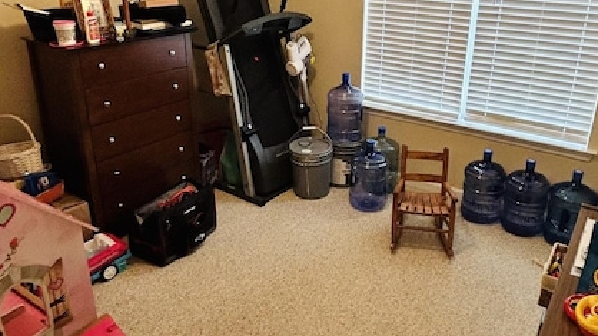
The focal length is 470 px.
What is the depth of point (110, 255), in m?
2.395
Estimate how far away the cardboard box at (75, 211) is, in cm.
242.6
